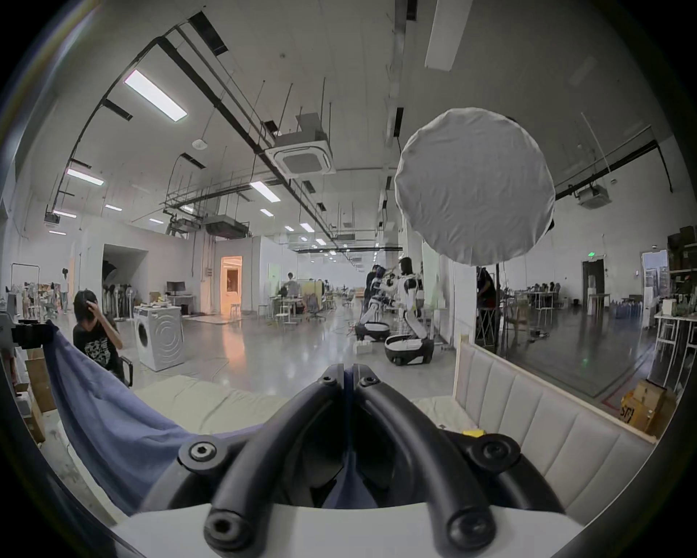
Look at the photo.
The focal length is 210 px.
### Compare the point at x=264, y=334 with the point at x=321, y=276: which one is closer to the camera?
the point at x=264, y=334

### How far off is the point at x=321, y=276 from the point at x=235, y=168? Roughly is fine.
5.0m

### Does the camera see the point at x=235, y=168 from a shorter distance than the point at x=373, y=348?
no

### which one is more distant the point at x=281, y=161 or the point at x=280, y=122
the point at x=280, y=122

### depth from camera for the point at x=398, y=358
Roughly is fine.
2.7m

